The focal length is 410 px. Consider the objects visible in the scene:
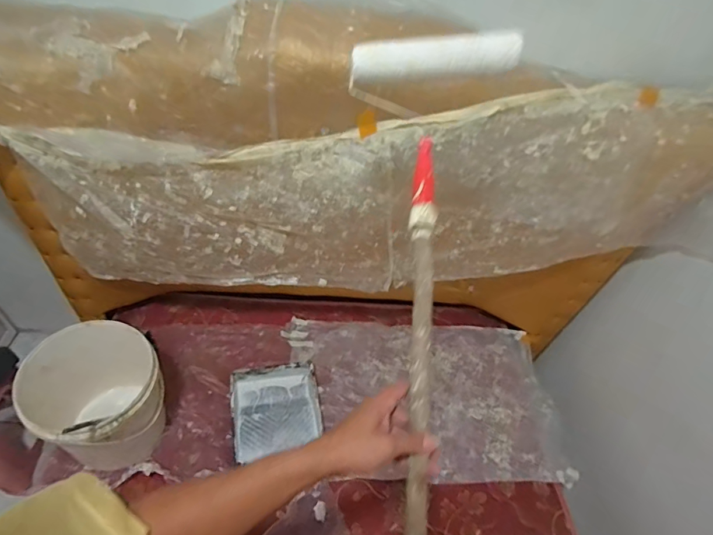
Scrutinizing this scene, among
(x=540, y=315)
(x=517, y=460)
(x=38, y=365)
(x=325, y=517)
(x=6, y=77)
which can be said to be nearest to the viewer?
(x=6, y=77)

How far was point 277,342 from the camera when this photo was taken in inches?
59.09

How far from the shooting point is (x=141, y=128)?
38.07 inches

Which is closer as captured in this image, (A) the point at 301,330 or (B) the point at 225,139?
(B) the point at 225,139

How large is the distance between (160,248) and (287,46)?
1.954ft

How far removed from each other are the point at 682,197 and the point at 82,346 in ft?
5.385

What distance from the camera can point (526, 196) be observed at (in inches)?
44.83

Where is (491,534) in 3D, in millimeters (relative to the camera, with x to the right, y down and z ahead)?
(382, 756, 1170)

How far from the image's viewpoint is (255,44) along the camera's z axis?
0.902 m

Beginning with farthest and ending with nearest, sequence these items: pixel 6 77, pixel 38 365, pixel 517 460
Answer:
pixel 517 460, pixel 38 365, pixel 6 77

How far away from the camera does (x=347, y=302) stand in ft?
5.297

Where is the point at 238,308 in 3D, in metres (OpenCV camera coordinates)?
(-0.455, 0.159, 1.558)

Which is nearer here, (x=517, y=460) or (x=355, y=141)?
(x=355, y=141)

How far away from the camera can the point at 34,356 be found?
98.7 cm

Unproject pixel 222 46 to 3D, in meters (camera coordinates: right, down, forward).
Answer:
(-0.298, -0.488, 0.897)

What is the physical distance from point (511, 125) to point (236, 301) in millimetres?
1120

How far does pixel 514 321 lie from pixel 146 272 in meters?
1.277

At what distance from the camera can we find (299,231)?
1125mm

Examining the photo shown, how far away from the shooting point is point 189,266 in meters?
1.136

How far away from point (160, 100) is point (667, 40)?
1.233 meters

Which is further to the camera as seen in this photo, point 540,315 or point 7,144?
point 540,315

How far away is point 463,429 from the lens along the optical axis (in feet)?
4.442

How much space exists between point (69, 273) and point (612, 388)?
200.4 cm
